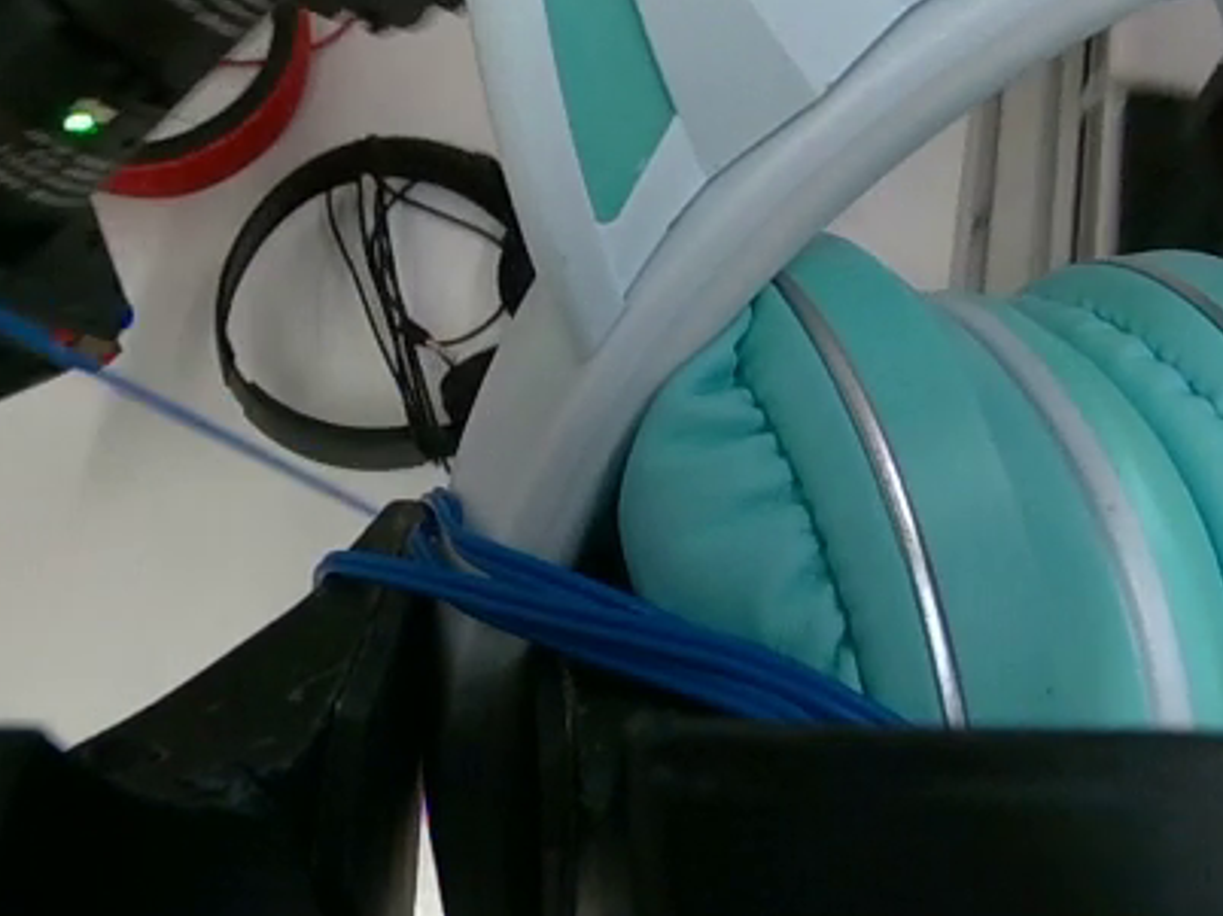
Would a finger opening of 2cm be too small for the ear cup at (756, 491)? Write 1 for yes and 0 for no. 1
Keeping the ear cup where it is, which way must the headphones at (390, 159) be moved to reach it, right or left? right
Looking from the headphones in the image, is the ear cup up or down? down
